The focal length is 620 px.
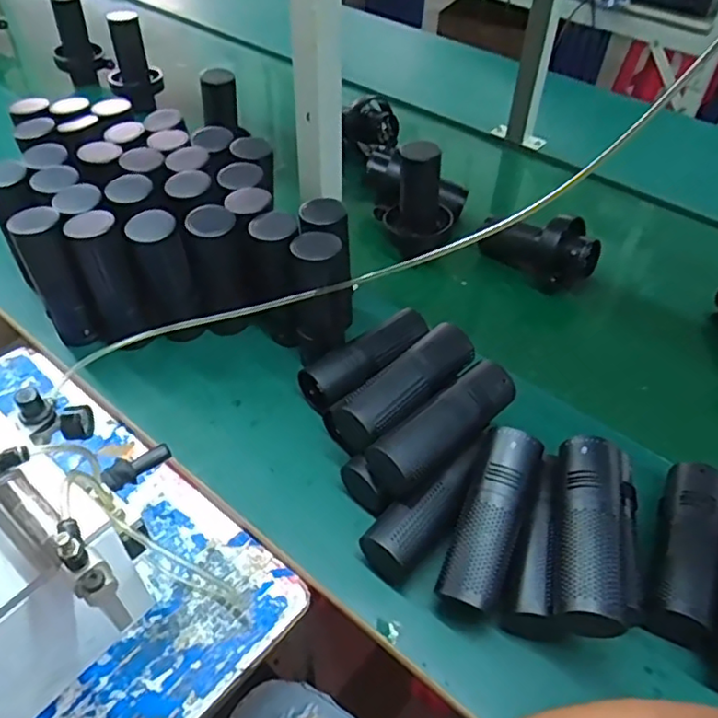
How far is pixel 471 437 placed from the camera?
1.991 ft

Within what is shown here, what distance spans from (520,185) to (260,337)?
0.658 meters

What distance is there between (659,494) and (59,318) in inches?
27.50

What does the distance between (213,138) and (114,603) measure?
60.2cm

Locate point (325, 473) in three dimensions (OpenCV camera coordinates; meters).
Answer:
(-0.036, 0.122, 0.657)

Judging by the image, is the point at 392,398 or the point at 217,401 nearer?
the point at 392,398

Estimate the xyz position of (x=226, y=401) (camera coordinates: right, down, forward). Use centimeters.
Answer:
(-15.4, 5.0, 72.0)

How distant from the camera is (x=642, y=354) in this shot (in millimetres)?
857

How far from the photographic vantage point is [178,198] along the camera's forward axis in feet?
2.345

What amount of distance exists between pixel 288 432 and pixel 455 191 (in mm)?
454

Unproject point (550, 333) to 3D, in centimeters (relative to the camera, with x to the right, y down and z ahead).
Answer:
(28.2, -3.7, 90.9)

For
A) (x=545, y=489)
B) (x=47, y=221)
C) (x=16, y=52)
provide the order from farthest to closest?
(x=16, y=52)
(x=47, y=221)
(x=545, y=489)

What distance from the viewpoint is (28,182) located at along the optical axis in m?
0.732

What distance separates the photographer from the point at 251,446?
0.686m

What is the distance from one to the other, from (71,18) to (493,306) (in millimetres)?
1001

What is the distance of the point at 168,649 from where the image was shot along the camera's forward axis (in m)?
0.545

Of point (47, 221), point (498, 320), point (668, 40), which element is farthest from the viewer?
point (668, 40)

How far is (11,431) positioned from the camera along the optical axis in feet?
1.705

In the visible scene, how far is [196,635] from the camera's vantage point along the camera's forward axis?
55.2cm

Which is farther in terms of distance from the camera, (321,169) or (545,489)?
(321,169)

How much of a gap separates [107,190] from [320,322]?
295mm

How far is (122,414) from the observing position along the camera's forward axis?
0.711m

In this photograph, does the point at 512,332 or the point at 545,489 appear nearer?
the point at 545,489
